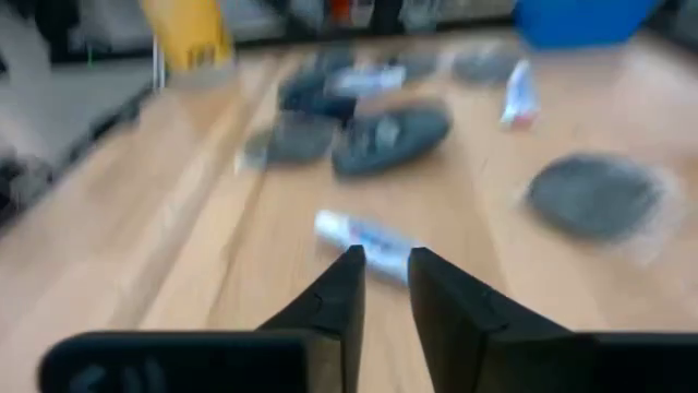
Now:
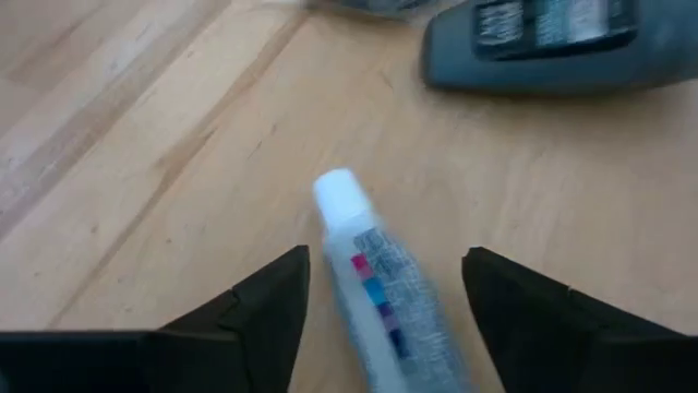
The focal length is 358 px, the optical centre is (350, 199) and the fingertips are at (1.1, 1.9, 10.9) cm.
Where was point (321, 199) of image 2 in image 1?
[321, 231]
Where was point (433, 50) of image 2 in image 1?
[339, 162]
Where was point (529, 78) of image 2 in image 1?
[381, 160]
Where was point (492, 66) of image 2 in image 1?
[365, 160]
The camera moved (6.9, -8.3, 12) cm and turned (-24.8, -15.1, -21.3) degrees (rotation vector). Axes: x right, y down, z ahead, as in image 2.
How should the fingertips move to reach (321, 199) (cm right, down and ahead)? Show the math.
Match in image 1: (321, 231)
Lens distortion: small
Without the rotation = (321, 231) rotated by (24.8, 15.1, 21.3) degrees = (437, 78)
Shift in y = 78 − 199 = -121 px
Pixels from centre = 78 − 199 = -121 px
Depth = (focal length × move down − pixels from centre × move ahead) / shift = (358 × (-8.3) − (-121) × 12) / (-121) = (-2971.4 − (-1452)) / (-121) = -1519.4 / (-121) = 12.6 cm
Right of the camera = (x − centre x) × depth / focal length = (321 − 350) × 12.6 / 358 = -1.0 cm
Down from the camera = (y − centre y) × depth / focal length = (199 − 199) × 12.6 / 358 = 0.0 cm
From the fingertips = (right, down, depth) − fingertips = (-1.0, 0.0, 12.6) − (1.1, 1.9, 10.9) = (-2.1, -1.9, 1.7) cm
Would the fingertips close on that exact spot? no
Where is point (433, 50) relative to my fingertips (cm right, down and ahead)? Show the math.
Match in image 1: (339, 162)
Lens distortion: small
Without the rotation = (339, 162) rotated by (24.8, 15.1, 21.3) degrees = (490, 3)
Shift in x = 490 − 433 = 57 px
Pixels from centre = 490 − 350 = 140 px
Depth = (focal length × move right − pixels from centre × move ahead) / shift = (358 × 6.9 − 140 × 12) / 57 = (2470.2 − 1680) / 57 = 790.2 / 57 = 13.9 cm
Right of the camera = (x − centre x) × depth / focal length = (433 − 350) × 13.9 / 358 = 3.2 cm
Down from the camera = (y − centre y) × depth / focal length = (50 − 199) × 13.9 / 358 = -5.8 cm
From the fingertips = (right, down, depth) − fingertips = (3.2, -5.8, 13.9) − (1.1, 1.9, 10.9) = (2.1, -7.7, 3.0) cm
Would the fingertips close on that exact spot? no
